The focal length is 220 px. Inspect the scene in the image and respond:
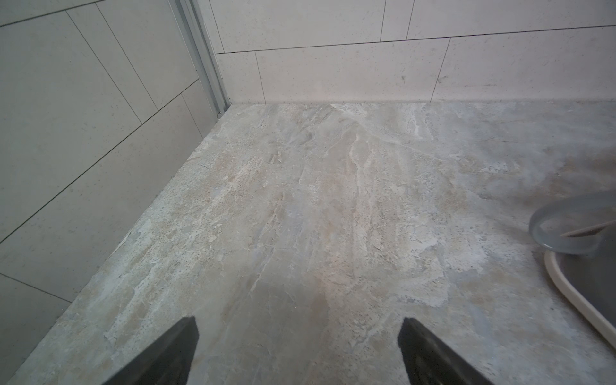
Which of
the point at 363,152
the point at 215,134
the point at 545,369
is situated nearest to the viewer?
the point at 545,369

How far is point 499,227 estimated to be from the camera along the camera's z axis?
193 millimetres

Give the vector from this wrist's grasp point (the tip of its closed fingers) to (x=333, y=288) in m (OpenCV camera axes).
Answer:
(0.030, 0.013, 0.083)

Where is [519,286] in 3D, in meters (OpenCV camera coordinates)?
(0.168, 0.057, 0.161)

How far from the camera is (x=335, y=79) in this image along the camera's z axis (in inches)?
15.22

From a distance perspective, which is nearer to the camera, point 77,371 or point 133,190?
point 77,371

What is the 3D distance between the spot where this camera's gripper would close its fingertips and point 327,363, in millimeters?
75

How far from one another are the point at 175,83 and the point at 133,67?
6.9 centimetres

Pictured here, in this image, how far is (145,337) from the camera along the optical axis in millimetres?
171

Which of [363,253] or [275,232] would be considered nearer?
[363,253]

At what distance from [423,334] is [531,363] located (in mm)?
124

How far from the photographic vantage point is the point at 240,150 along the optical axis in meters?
0.317

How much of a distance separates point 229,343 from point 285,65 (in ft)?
1.331

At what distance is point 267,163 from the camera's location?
29.1 cm

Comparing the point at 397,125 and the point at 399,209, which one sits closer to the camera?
the point at 399,209

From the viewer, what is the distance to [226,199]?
0.257 m

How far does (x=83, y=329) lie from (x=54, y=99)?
0.219 m

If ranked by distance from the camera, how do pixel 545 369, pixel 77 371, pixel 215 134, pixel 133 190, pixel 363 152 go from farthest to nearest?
pixel 215 134
pixel 133 190
pixel 363 152
pixel 77 371
pixel 545 369

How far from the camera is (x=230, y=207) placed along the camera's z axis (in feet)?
0.814

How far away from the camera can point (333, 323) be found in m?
0.161

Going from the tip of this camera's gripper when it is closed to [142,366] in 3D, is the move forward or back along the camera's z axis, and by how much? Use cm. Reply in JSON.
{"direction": "back", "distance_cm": 3.0}

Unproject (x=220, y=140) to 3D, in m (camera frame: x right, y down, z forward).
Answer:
(-0.122, -0.095, 0.340)

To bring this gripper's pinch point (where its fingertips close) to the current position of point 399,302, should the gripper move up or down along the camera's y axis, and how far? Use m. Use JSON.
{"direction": "down", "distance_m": 0.019}

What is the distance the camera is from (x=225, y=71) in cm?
42.0

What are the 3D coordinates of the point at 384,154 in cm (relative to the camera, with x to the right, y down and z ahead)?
(11.1, -6.0, 27.4)

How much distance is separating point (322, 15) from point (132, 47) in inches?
10.80

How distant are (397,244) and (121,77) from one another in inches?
15.12
